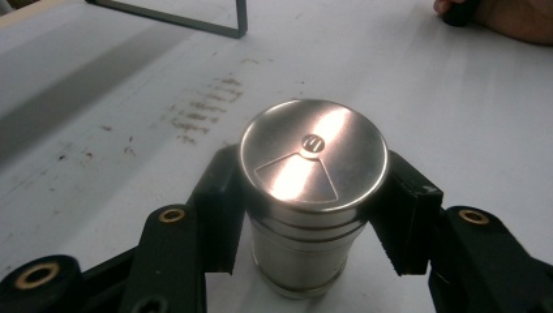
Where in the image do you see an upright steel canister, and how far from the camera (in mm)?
(307, 196), 57 mm

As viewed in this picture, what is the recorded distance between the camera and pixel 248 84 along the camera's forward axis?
223 millimetres

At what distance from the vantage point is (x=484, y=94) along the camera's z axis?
0.213 m

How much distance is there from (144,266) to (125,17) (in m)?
0.329

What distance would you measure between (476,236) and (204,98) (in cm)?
19.0

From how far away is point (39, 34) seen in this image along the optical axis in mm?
278

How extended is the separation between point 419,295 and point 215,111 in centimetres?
16.2

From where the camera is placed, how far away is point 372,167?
0.061 m

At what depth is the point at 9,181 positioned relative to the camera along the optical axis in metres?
0.165

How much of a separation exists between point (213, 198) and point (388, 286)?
0.100 metres

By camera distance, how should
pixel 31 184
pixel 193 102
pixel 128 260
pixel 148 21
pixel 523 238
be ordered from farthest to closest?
1. pixel 148 21
2. pixel 193 102
3. pixel 31 184
4. pixel 523 238
5. pixel 128 260

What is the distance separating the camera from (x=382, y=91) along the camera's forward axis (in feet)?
0.706

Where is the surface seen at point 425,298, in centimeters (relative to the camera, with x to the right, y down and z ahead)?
(6.5, 6.2, 12.3)

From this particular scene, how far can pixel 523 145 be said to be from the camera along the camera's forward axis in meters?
0.180

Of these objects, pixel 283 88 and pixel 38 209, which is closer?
pixel 38 209

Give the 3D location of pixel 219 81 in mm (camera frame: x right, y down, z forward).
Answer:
(-46, -60, 225)

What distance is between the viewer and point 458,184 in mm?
161

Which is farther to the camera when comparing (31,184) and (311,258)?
(31,184)
